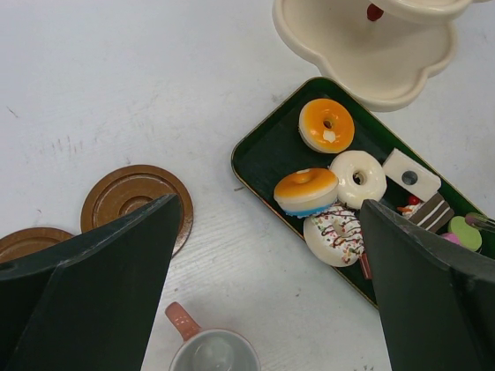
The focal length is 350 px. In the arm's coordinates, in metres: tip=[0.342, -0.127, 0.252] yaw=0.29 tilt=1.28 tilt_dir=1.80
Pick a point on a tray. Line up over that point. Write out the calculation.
Tray: pixel (273, 152)
Where the gripper would land: (229, 263)
Offset right in the image ≈ 0.044 m
Offset up in the image ≈ 0.131 m
Image right, in the arm's axes = (cos(yaw), sin(yaw)) = (cos(0.29), sin(0.29)) = (0.958, 0.286)
Image up, in the arm's axes = (-sin(yaw), cos(yaw)) = (-0.286, 0.958)
Move = offset right × image right + offset up × image up = 0.044 × (0.958, 0.286) + 0.131 × (-0.286, 0.958) = (0.005, 0.138) m
Target = tip + move = (0.342, -0.127) + (0.005, 0.138) = (0.347, 0.011) m
Length of the move = √(0.005² + 0.138²) = 0.138 m
Already lined up (within 0.02 m)? 0.138 ≥ 0.02, so no
